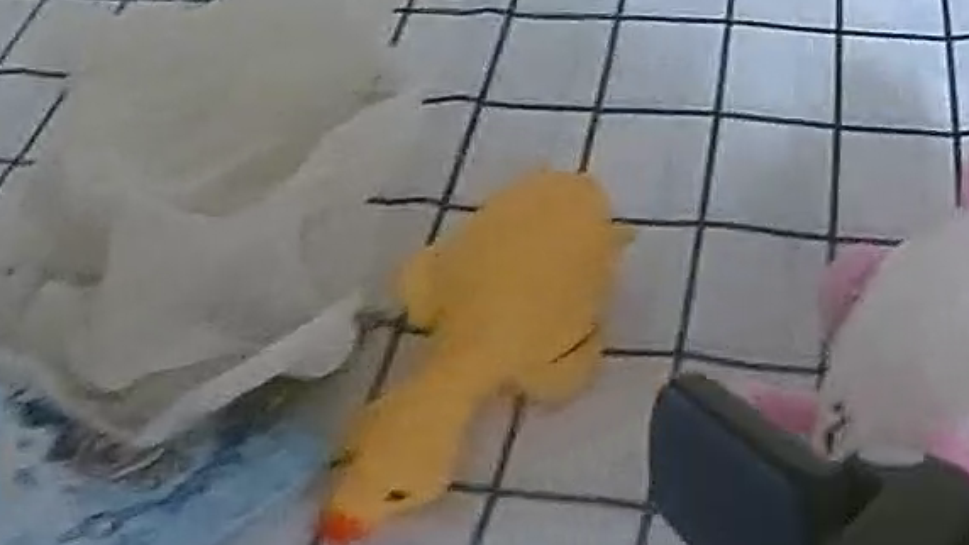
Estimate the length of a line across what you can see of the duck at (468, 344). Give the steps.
Actual size ≈ 9.0 cm
Endpoints: (340, 441), (622, 228)
Apparent size = √((622 - 340)² + (441 - 228)²) = 353 px
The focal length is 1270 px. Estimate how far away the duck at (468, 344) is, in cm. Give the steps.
Depth = focal length · actual size / apparent size = 1270 · 9.0 / 353 = 32.4 cm
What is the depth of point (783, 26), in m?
0.406
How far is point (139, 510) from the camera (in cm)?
29.3
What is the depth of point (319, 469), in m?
0.307
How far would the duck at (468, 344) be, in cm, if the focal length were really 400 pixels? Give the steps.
Depth = focal length · actual size / apparent size = 400 · 9.0 / 353 = 10.2 cm
